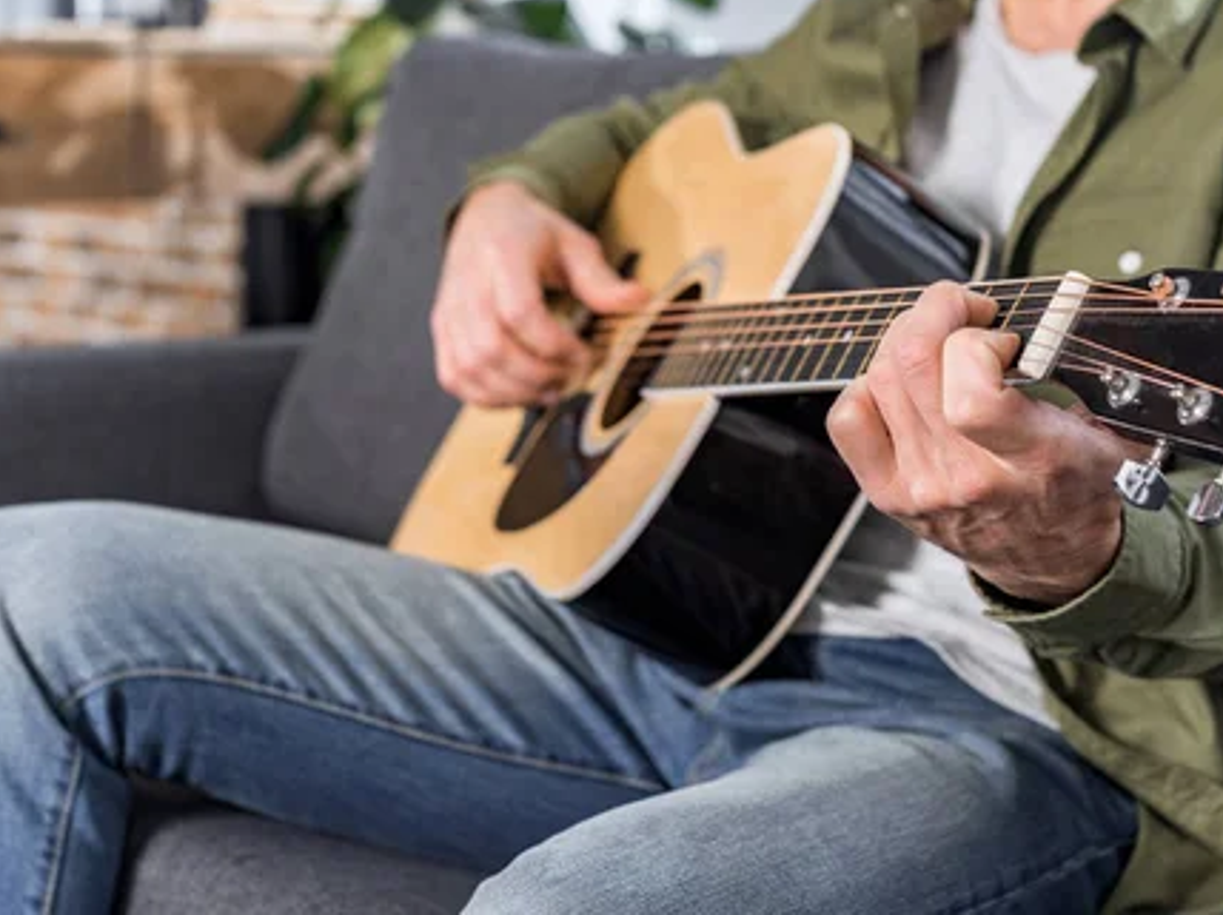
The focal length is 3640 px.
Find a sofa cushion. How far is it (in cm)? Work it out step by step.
Location: (397, 263)
Edge pixels: (295, 520), (528, 47)
Apparent size = sqrt((528 - 295)**2 + (520 - 47)**2) = 527 px
Real size ~ 36.6 cm
Distance = focal length * real size / apparent size = 3640 * 36.6 / 527 = 252.8 cm
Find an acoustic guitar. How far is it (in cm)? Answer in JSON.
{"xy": [805, 317], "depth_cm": 182.5}
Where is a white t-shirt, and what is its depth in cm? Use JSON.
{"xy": [984, 186], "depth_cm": 199.9}
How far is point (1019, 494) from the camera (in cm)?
155.8
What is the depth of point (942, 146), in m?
2.04
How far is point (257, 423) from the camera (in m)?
2.63
